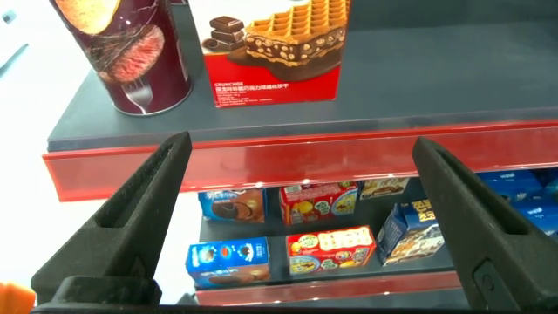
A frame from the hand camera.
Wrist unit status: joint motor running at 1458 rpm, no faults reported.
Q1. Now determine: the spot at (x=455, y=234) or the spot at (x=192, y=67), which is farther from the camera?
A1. spot at (x=192, y=67)

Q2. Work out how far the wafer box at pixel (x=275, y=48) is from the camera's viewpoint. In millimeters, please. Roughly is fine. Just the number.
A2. 188

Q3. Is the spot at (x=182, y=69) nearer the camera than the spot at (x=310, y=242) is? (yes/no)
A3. yes

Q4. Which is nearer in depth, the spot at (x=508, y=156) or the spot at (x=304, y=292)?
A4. spot at (x=508, y=156)

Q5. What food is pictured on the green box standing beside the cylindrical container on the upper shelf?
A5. The box is red and white rather than green, and it pictures a wafer with chocolate.

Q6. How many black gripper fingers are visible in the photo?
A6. Two gripper fingers

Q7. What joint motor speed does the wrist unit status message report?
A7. The reported joint motor speed is 1458 rpm.

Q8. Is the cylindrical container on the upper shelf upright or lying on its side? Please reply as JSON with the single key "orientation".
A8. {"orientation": "upright"}

